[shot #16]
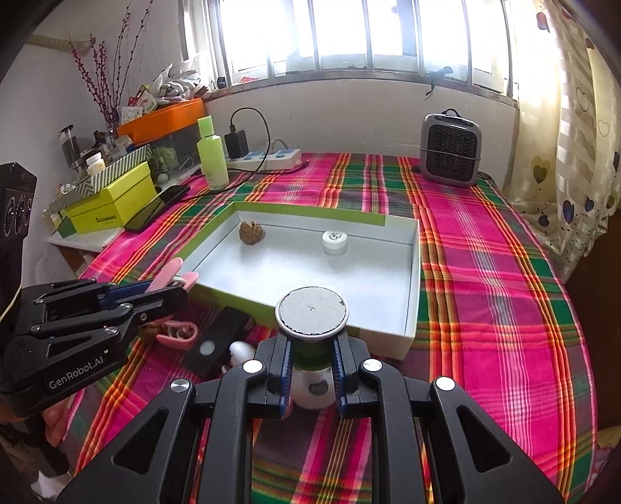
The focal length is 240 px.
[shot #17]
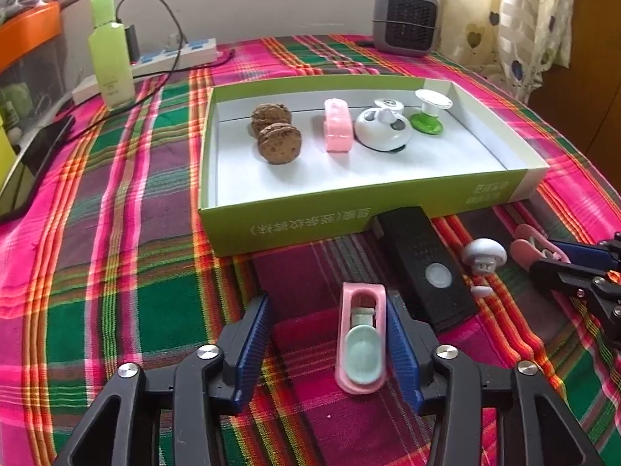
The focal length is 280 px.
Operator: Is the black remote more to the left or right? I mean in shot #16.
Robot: left
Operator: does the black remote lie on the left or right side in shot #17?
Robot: right
